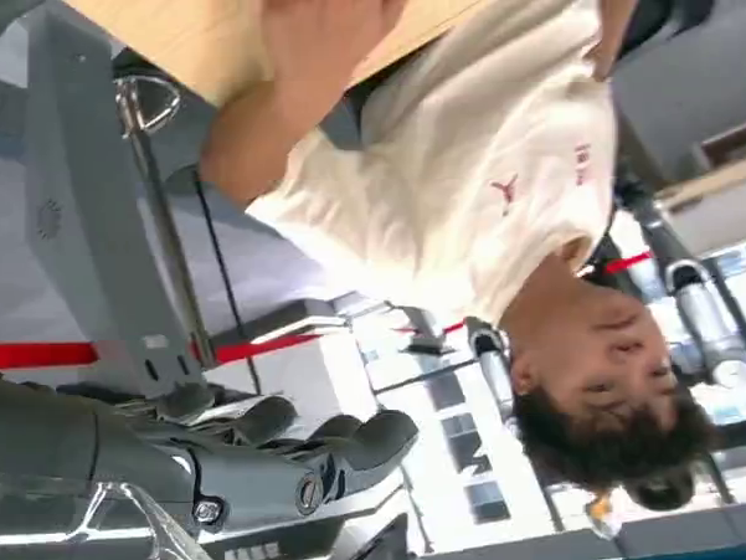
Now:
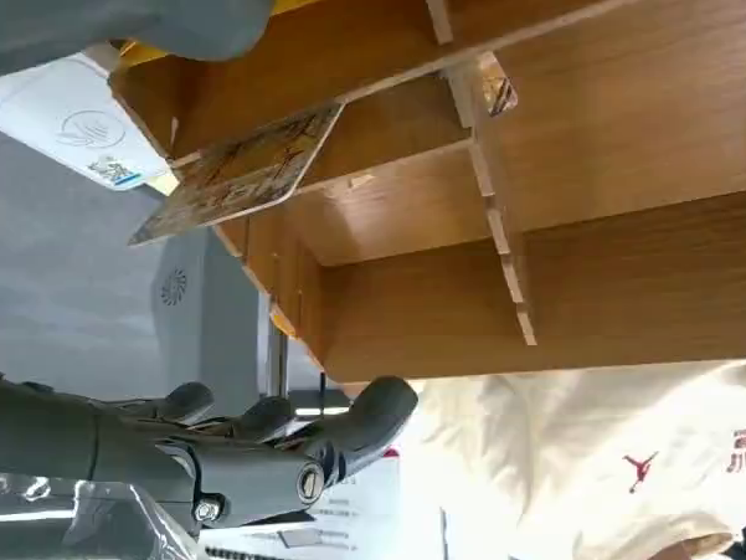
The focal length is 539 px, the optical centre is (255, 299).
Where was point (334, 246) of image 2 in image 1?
out of view
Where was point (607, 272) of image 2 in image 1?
out of view
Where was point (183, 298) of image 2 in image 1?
[60, 230]
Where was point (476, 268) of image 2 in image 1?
out of view
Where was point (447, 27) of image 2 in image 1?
out of view
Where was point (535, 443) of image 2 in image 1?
[419, 193]
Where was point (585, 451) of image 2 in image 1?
[460, 185]
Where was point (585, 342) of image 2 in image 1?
out of view
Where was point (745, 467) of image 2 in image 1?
[584, 178]
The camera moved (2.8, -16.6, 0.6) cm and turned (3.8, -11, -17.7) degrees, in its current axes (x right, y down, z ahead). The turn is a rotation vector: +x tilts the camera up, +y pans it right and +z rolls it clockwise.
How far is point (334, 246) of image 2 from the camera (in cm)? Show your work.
Match in image 1: out of view, so can't triangulate
Estimated depth ≈ 26.2 cm
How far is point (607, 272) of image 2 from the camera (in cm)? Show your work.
Match in image 1: out of view, so can't triangulate
Estimated depth ≈ 20.7 cm
